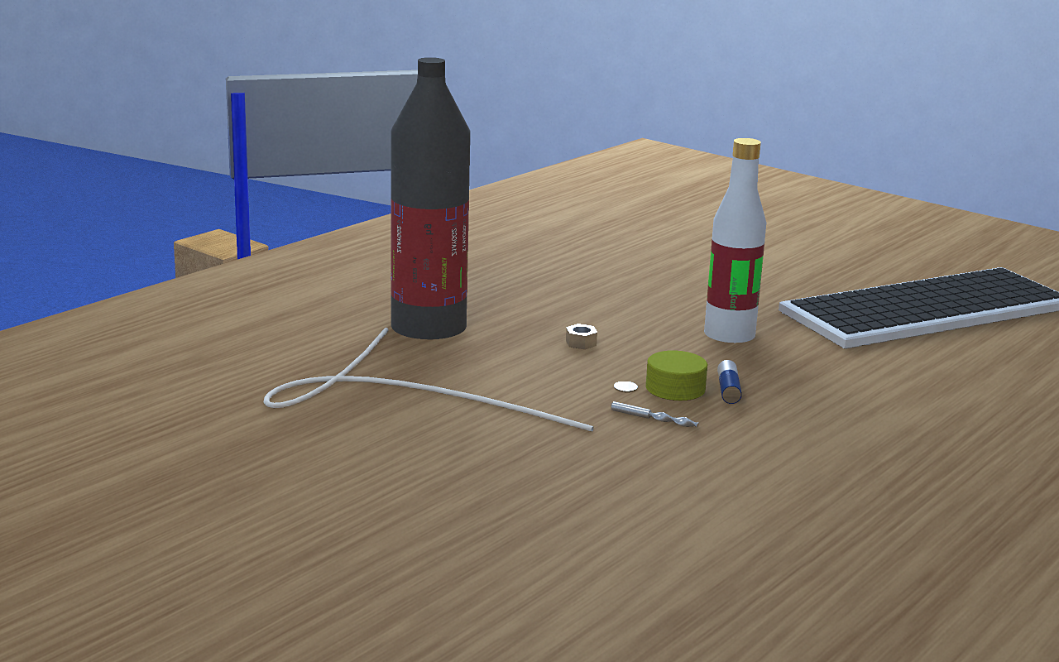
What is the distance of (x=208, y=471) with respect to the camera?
136.9 centimetres

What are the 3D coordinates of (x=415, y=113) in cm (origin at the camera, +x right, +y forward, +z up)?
(-12.4, 160.6, 23.6)

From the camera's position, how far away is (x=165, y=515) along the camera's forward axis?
1.29m

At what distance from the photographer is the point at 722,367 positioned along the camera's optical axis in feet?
5.22

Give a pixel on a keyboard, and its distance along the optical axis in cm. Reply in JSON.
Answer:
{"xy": [922, 307], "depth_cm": 179.1}

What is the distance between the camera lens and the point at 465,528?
128.6 centimetres

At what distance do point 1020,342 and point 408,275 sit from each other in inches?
28.50

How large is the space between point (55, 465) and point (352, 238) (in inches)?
28.29

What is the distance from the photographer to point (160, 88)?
5.35 meters

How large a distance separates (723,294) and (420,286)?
0.35m

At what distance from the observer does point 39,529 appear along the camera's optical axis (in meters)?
1.26

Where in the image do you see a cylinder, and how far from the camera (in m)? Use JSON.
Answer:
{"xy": [676, 375], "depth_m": 1.541}

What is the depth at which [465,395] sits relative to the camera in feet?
5.04

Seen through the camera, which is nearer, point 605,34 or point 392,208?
point 392,208

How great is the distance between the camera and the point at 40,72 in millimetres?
5585

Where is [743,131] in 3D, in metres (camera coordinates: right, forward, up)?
(0.637, 4.402, 0.593)

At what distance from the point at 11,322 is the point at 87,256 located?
0.55 meters

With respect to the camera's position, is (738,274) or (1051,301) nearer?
(738,274)

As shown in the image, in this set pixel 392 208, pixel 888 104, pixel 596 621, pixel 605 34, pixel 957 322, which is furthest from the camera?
pixel 605 34
